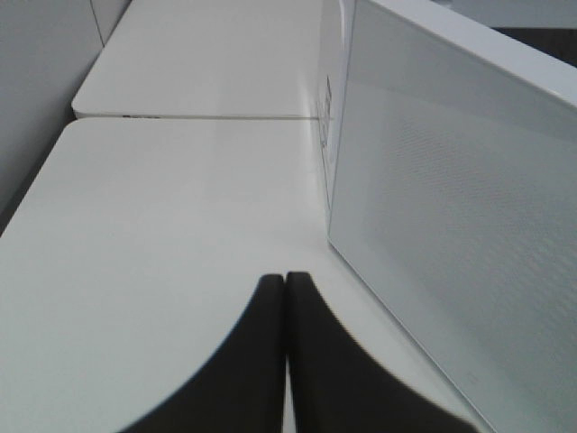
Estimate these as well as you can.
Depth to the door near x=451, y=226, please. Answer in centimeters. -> 28.3 cm
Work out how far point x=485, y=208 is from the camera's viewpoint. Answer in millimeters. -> 253 mm
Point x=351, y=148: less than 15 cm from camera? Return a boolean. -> false
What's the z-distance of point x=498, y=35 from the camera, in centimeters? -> 23.6 cm
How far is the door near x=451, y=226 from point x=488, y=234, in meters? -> 0.028 m
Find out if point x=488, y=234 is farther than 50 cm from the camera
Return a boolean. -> false
